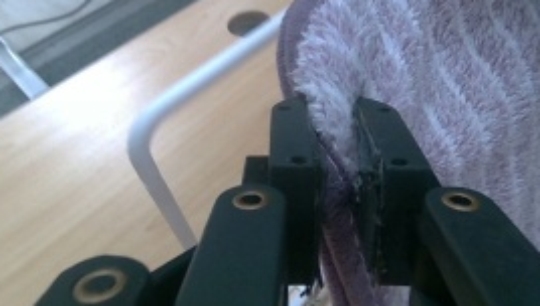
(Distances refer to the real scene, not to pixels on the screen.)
[request] how far is it the point at x=343, y=224 to the point at x=11, y=103
Answer in a sentence.
[reply] Going straight from the point at x=343, y=224 to the point at x=11, y=103 covers 1.569m.
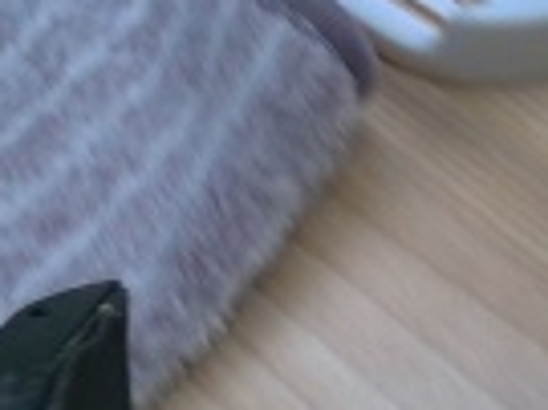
[request] how far is it the point at x=233, y=42 to the point at x=66, y=10
Answer in a sentence.
[reply] Going straight from the point at x=233, y=42 to the point at x=66, y=10 covers 0.035m.
